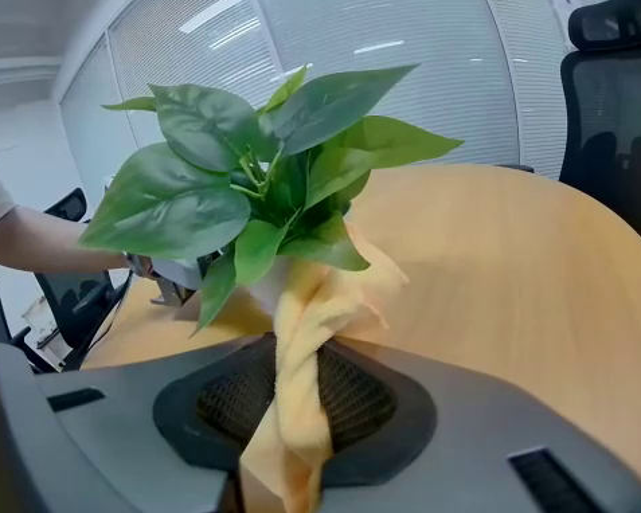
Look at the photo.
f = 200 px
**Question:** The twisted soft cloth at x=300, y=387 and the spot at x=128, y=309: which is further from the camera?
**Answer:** Farther: the spot at x=128, y=309

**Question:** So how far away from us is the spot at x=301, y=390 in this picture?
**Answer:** 10.2cm from the camera.

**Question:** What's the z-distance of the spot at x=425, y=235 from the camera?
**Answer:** That's 27.9cm.

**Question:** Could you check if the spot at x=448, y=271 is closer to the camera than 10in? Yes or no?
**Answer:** Yes

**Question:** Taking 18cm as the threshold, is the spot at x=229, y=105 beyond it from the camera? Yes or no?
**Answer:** No

